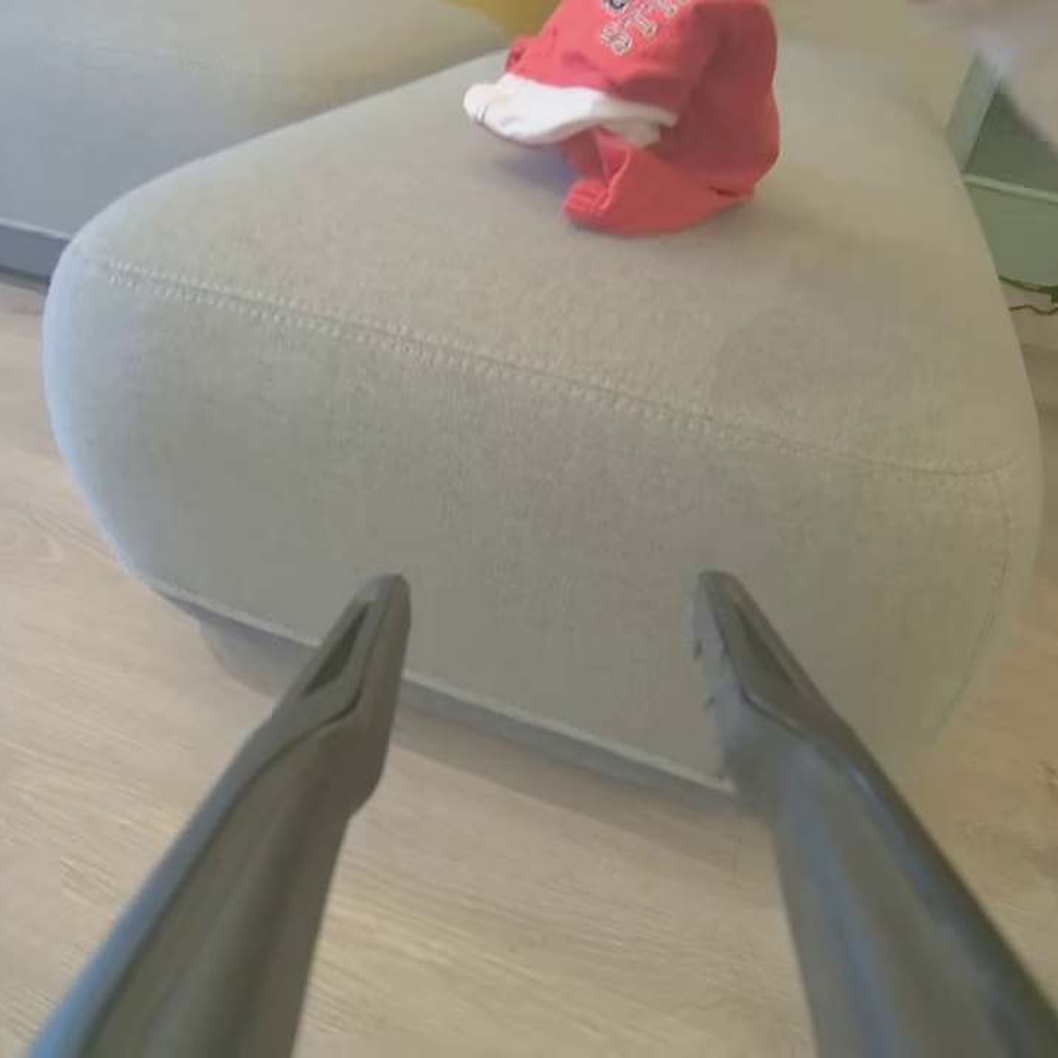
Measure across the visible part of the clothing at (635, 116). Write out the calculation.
Actual size ~ 16.6 cm
Opposite edges: (473, 116), (778, 116)
Size in the image = 778 - 473 = 305 px
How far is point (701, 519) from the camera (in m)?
0.324
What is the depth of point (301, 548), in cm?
42.0
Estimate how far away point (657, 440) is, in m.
0.320
